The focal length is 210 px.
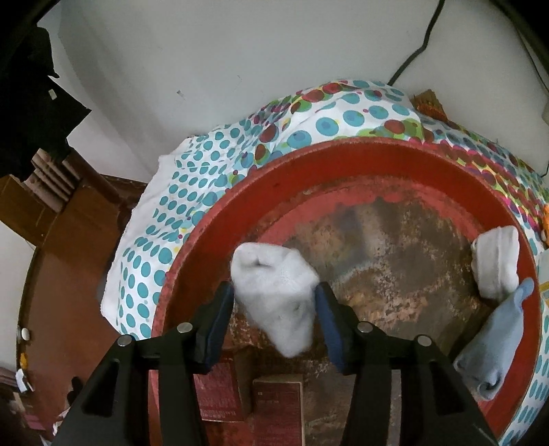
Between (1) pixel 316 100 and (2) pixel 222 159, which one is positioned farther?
(2) pixel 222 159

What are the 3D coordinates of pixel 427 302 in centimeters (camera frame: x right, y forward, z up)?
(11.6, 12.3, -5.3)

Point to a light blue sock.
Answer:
(491,347)

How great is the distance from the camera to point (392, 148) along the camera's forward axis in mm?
152

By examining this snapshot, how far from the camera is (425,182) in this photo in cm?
16.3

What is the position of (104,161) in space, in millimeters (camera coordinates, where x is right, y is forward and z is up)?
(-1053, 951, 446)

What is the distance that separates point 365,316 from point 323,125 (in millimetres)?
183

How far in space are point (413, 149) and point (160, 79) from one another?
0.535 metres

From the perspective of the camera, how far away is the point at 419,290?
12.9 cm

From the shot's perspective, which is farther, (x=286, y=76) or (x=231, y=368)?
(x=286, y=76)

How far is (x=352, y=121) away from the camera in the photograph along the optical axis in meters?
0.195

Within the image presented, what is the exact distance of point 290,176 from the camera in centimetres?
16.4

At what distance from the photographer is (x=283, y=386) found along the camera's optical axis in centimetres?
9.3

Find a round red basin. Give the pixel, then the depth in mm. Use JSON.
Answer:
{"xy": [343, 158], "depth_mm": 164}

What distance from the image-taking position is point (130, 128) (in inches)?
22.70

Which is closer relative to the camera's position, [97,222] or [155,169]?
[155,169]

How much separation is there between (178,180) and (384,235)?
431mm

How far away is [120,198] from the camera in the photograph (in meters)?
0.744

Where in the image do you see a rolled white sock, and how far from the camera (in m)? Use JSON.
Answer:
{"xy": [275, 292], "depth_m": 0.113}
